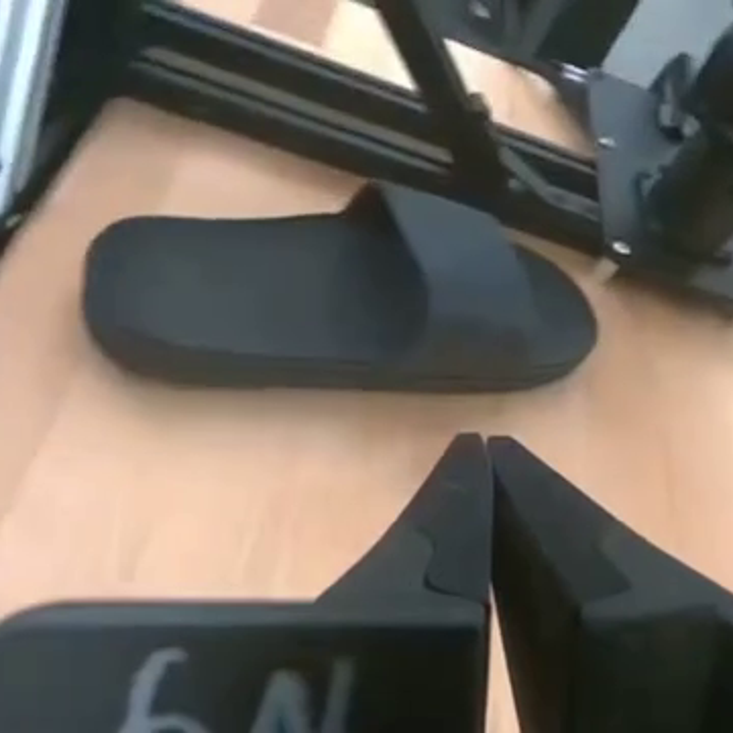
1. The shelved black slide near (379, 296) — real length?
My estimate is 22.7 cm.
2. Estimate how far the strap near (479, 324) lies from the shelved black slide near (379, 296) in the physical scene.
About 4.5 cm, straight-line.
